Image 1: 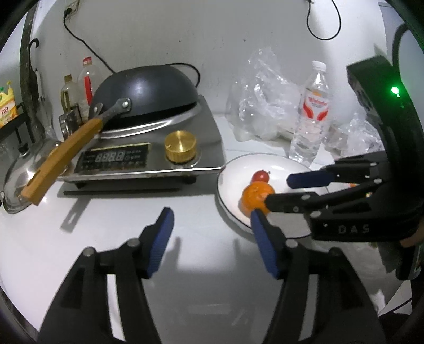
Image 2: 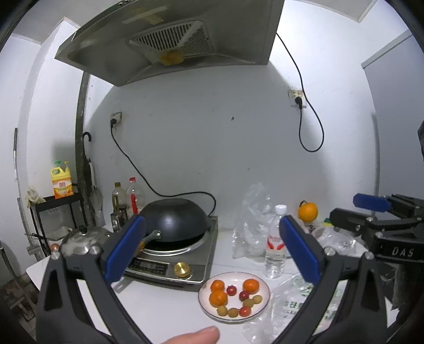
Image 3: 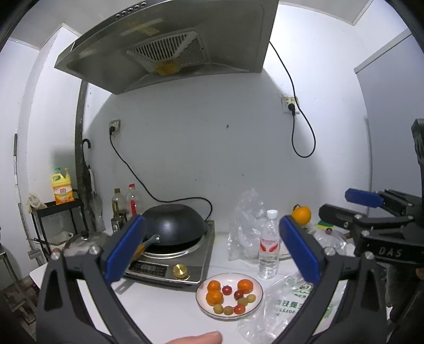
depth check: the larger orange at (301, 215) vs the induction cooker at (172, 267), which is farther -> The larger orange.
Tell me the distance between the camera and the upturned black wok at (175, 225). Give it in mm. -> 548 millimeters.
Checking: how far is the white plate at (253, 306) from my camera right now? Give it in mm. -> 287 millimeters.
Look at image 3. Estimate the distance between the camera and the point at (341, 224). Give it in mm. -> 105 millimeters.
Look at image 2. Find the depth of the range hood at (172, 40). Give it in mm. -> 490 millimeters.
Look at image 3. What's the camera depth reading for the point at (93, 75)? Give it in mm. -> 547 millimeters.
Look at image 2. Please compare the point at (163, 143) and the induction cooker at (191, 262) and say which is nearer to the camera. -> The induction cooker at (191, 262).
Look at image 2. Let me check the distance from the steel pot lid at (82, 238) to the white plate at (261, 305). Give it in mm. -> 683 millimeters.
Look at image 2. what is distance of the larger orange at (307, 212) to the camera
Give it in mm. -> 589 millimeters.
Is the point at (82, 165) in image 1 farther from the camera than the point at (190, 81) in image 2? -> No.
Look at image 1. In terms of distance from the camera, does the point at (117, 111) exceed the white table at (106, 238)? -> Yes.
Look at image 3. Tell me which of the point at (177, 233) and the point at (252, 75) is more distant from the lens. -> The point at (252, 75).
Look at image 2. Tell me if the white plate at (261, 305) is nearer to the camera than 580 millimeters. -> Yes.
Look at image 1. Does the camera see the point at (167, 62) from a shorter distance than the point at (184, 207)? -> No.
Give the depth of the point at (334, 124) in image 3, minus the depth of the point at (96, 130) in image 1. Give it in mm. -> 460 millimeters.
